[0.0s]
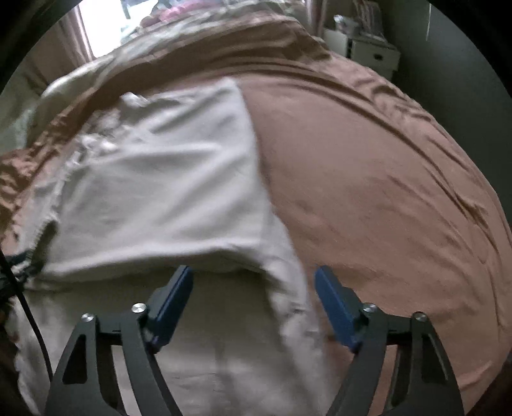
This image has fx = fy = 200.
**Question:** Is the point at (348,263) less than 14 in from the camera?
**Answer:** yes

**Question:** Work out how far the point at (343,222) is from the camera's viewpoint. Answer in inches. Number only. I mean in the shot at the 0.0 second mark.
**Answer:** 6.6

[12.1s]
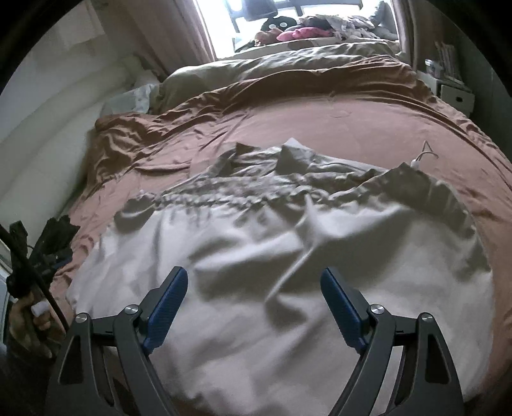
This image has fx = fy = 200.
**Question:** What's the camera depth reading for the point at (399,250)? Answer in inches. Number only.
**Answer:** 6.3

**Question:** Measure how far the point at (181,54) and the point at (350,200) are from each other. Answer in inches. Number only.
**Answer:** 62.5

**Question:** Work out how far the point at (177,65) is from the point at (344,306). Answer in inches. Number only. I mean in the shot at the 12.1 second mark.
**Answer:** 66.5

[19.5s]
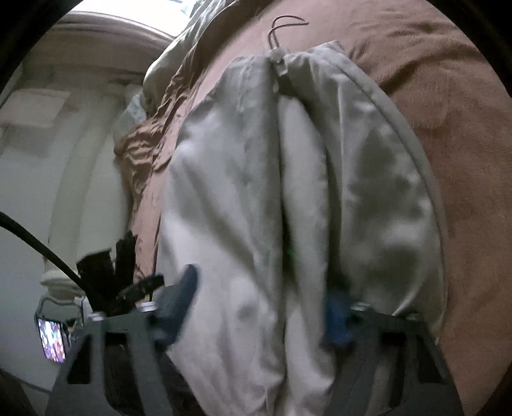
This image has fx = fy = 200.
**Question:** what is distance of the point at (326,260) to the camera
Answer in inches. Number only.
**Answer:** 4.3

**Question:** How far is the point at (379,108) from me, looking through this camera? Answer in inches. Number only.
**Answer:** 3.8

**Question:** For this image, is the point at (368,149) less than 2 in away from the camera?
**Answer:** no

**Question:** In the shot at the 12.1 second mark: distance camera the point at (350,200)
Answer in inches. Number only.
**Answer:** 8.5

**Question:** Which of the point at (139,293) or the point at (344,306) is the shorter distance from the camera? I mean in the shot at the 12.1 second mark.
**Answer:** point at (344,306)

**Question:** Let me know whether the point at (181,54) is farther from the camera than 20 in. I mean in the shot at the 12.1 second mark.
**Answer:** yes

